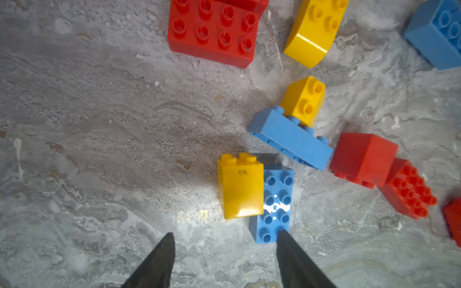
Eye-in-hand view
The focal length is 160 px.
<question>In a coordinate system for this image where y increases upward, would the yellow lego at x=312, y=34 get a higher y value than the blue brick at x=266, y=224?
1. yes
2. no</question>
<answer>1</answer>
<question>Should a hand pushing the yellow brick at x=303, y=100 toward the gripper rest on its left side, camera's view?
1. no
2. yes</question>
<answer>1</answer>
